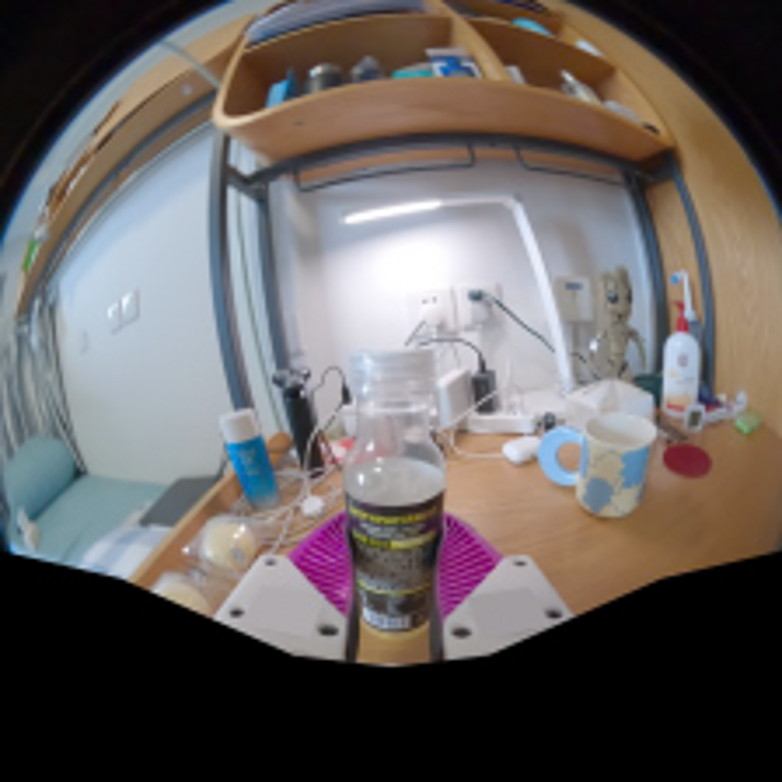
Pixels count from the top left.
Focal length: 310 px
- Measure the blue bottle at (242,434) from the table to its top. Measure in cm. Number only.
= 12.3
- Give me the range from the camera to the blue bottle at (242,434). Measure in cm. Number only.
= 32.3
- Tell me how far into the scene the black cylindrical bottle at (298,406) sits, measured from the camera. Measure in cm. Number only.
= 41.3
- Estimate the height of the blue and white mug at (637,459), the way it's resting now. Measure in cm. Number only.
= 8.4
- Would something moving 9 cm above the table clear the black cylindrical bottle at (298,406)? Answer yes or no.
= no
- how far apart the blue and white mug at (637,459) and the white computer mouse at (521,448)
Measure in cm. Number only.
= 18.2
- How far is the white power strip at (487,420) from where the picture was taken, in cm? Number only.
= 47.8
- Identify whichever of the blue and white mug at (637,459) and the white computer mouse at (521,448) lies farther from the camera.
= white computer mouse
